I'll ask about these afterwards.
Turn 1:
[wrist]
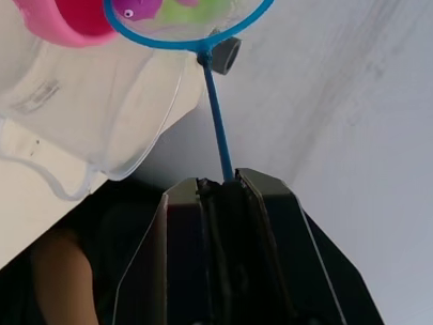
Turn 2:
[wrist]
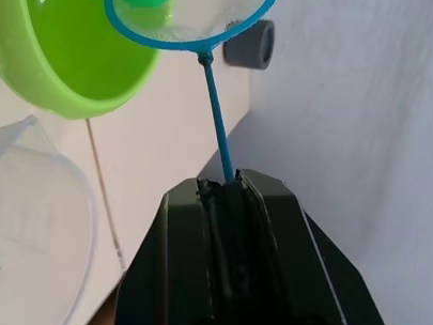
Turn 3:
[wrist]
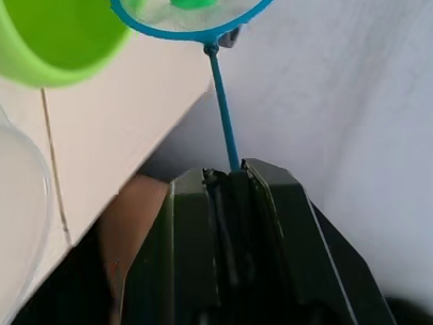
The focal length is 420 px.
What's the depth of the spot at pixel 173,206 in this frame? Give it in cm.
7.0cm

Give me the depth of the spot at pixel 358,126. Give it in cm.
65.9cm

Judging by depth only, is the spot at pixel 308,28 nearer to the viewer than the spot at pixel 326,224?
no

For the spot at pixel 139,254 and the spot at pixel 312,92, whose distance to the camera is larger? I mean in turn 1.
the spot at pixel 312,92

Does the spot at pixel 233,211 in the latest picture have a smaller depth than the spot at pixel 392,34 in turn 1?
yes

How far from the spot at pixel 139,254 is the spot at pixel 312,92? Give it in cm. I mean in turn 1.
75.5cm

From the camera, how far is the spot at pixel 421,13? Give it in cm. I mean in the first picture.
69.2cm

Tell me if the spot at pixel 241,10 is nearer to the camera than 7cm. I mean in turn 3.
no

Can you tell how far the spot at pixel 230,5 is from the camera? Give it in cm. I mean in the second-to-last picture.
17.2cm

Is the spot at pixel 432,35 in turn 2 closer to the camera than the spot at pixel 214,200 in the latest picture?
no

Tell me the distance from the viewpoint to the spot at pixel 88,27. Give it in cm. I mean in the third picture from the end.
19.4cm

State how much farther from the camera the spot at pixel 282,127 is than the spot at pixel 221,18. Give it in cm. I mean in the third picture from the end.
62.9cm

